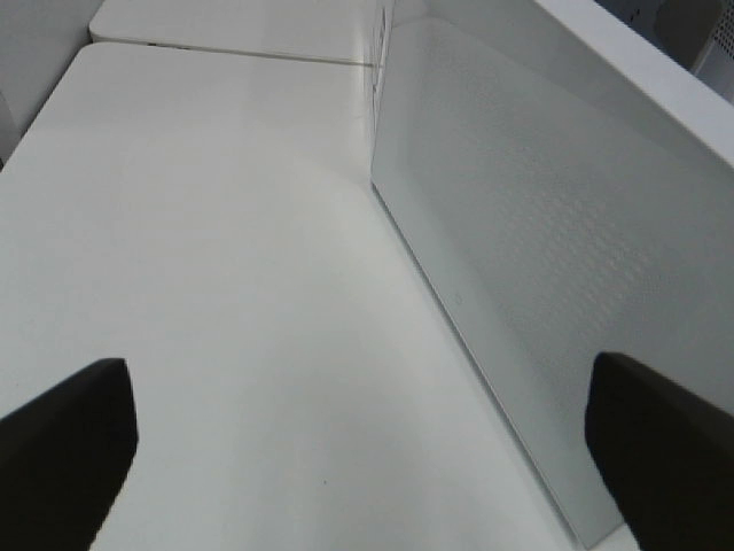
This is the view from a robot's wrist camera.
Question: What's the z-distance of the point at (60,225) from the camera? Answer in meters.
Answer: 0.468m

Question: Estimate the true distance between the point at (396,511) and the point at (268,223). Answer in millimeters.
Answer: 254mm

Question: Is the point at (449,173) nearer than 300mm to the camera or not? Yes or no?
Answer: no

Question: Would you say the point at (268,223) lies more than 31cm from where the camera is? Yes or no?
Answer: yes

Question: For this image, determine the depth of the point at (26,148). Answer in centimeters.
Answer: 53.0cm

